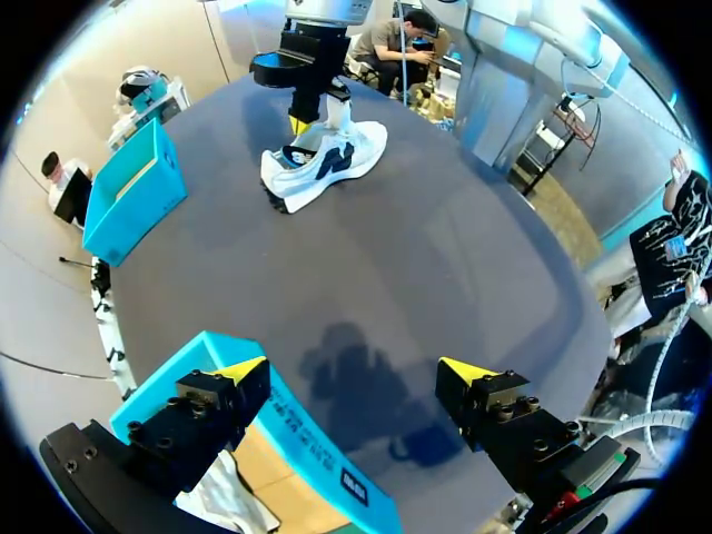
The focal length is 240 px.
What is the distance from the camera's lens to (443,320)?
0.357m

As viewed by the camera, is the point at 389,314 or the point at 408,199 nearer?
the point at 389,314

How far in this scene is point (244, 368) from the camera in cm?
8.0

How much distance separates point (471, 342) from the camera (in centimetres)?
34.4

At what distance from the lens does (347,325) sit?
35.7cm

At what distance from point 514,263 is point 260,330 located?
0.485 metres

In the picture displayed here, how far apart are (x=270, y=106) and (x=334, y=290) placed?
0.637 metres

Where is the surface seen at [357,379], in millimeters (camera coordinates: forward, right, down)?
(328, 5, 161)

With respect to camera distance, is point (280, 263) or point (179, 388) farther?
point (280, 263)

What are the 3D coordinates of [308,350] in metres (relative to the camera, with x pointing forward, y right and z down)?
(0.343, -0.070, 0.120)

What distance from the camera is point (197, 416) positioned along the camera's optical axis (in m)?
0.048

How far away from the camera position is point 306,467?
0.177 m

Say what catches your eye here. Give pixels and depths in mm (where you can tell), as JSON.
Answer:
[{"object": "white shoe", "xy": [323, 155], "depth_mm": 360}, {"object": "blue box", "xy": [134, 189]}]

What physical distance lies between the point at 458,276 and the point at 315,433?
0.341 metres

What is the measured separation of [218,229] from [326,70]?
0.359 m

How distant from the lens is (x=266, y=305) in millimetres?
367

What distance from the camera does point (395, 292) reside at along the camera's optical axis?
0.374 m

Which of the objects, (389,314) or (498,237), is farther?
(498,237)
